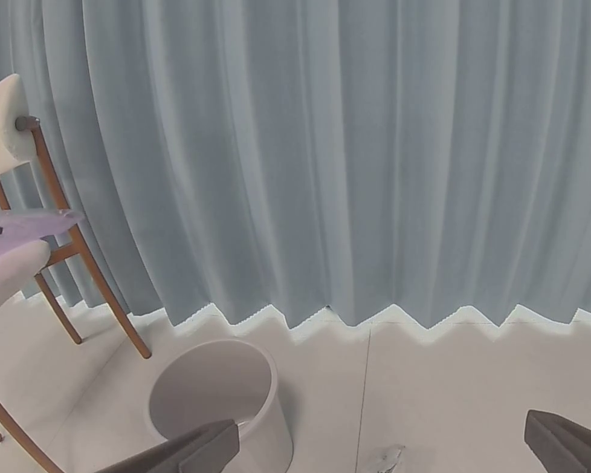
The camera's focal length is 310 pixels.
Question: If you measured straight from pixel [109, 150] to pixel [130, 169] with a ruler, what would you get? Give it in cm. Return JSON.
Answer: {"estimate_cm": 7.1}

Question: Estimate how far from the lens pixel [165, 332] is. Give it in cm. Return JSON.
Answer: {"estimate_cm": 98.2}

Question: Distance between pixel [165, 332] and pixel [403, 192] please
Give it in cm. Return JSON.
Answer: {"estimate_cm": 83.0}

Question: Camera-to-pixel [109, 150] range? Give it in cm. Return JSON.
Answer: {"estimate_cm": 76.0}

Question: I'd like the distance from the camera to pixel [403, 192]. Give it in cm. Return JSON.
Answer: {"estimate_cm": 68.1}

Question: Which is further into the scene, pixel [180, 287] or pixel [130, 169]? Return JSON.
Answer: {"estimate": "pixel [180, 287]"}

Question: How far into the scene is pixel [280, 32], counting from the camera? Give it in cm. Return JSON.
Answer: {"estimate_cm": 59.4}

Question: Tell me if pixel [173, 323] is beyond 50 centimeters from the camera. Return JSON.
Answer: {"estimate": true}

